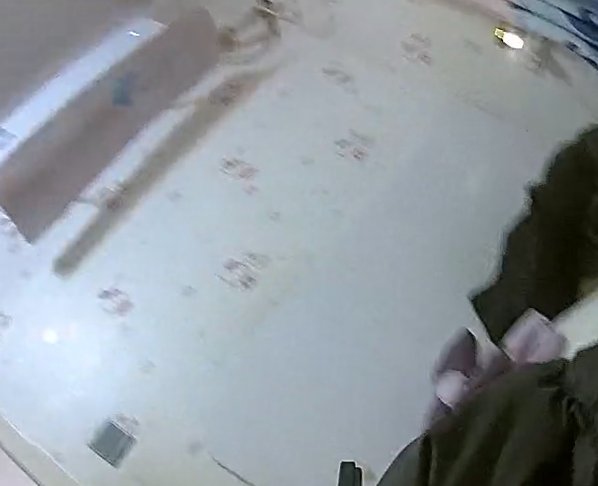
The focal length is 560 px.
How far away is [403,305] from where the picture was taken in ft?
4.570

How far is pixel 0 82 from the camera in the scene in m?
1.909

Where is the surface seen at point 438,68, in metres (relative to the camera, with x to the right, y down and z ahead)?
(0.440, -0.583, 1.748)

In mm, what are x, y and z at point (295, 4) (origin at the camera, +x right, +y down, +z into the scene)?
(-31, -876, 1927)

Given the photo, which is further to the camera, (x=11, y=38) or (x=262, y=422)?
(x=11, y=38)

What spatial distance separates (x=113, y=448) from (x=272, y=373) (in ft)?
1.423

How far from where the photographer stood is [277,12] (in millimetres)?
2004

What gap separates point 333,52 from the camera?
2019 millimetres

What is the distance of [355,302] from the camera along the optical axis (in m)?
1.411

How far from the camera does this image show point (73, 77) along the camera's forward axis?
5.663 ft

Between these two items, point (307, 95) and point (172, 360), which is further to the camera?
point (307, 95)

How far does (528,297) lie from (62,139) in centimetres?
142.4

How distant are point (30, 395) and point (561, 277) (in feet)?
4.376

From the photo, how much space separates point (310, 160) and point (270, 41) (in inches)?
26.38

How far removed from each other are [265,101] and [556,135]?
3.129 feet

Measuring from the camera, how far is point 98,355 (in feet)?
4.565

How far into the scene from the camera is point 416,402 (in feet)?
4.080

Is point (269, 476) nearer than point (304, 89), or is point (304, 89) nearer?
point (269, 476)

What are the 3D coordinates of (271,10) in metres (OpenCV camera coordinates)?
(-0.123, -0.889, 2.016)

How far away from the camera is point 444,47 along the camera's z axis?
1680 mm

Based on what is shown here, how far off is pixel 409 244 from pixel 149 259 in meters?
0.719
